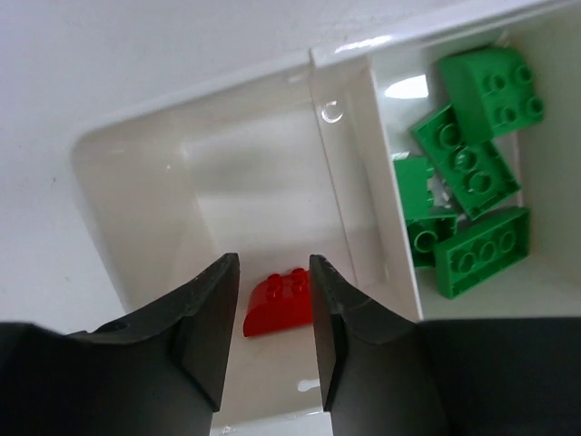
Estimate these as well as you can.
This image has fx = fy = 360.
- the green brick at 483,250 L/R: right
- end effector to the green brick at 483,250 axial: 0.031 meters
